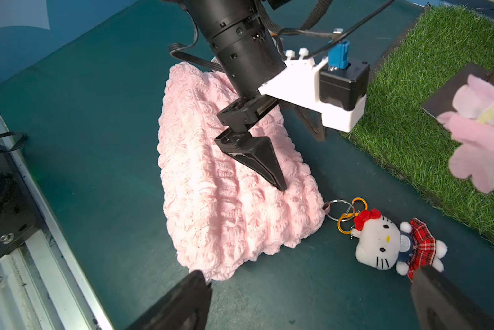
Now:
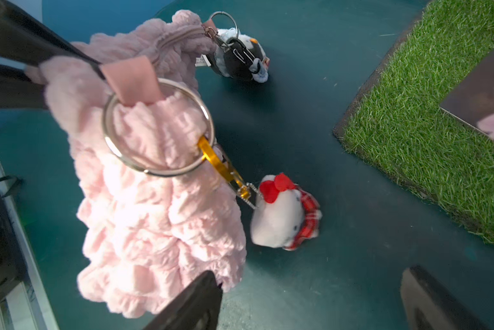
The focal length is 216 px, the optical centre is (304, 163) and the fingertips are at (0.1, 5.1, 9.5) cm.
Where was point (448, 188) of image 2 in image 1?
[420, 172]
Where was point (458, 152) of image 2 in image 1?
[432, 145]
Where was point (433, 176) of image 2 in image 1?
[410, 162]
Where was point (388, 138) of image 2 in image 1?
[377, 129]
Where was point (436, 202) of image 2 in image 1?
[410, 182]
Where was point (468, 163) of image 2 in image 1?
[438, 154]
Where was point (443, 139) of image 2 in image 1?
[420, 134]
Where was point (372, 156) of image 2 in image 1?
[363, 142]
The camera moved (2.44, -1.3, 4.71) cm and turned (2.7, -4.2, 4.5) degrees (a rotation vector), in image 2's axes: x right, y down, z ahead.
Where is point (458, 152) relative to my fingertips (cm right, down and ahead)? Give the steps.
Match in image 1: (432, 145)
Lens distortion: small
Corrected for the turn = (432, 145) rotated by (-2.7, 4.2, -4.5) degrees = (452, 144)
Disparity in y = 144 - 152 = -8 px, too small to triangulate
Depth ≈ 25.5 cm
Right of the camera = (x - centre x) * depth / focal length = (458 - 304) * 25.5 / 216 = 18.2 cm
Down from the camera = (y - centre y) * depth / focal length = (152 - 163) * 25.5 / 216 = -1.3 cm
Offset = (right, down, depth) - fingertips = (18.2, -1.3, 25.5) - (0.1, 5.1, 9.5) = (18.1, -6.4, 16.0) cm
Is that point where the fingertips would close? no
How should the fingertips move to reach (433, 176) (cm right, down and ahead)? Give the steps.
Match in image 1: (410, 162)
Lens distortion: small, but non-square pixels can throw off triangulation
Depth ≈ 24.8 cm
Right of the camera = (x - centre x) * depth / focal length = (433 - 304) * 24.8 / 216 = 14.8 cm
Down from the camera = (y - centre y) * depth / focal length = (176 - 163) * 24.8 / 216 = 1.5 cm
Offset = (right, down, depth) - fingertips = (14.8, 1.5, 24.8) - (0.1, 5.1, 9.5) = (14.7, -3.6, 15.3) cm
Is that point where the fingertips would close? no
